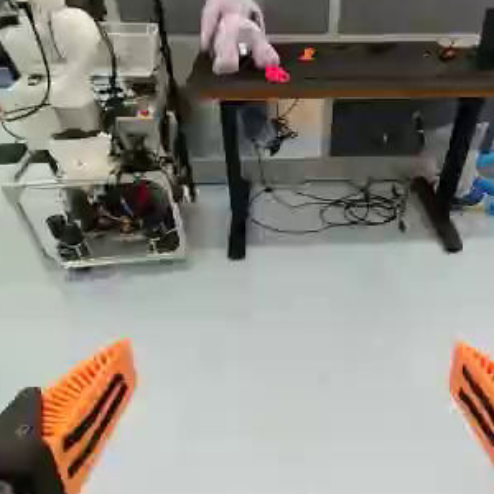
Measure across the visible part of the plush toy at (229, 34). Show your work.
Real size ≈ 21.2 cm
Opposite edges: (202, 45), (262, 22)
Size in the image = √((262 - 202)² + (45 - 22)²) = 64 px
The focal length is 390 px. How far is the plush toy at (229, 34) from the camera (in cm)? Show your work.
Distance = focal length × real size / size in the image = 390 × 21.2 / 64 = 129.2 cm
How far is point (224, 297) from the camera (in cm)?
140.1
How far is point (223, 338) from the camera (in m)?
1.262
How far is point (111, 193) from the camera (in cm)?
138.9
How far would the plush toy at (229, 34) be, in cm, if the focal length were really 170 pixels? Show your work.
Distance = focal length × real size / size in the image = 170 × 21.2 / 64 = 56.3 cm
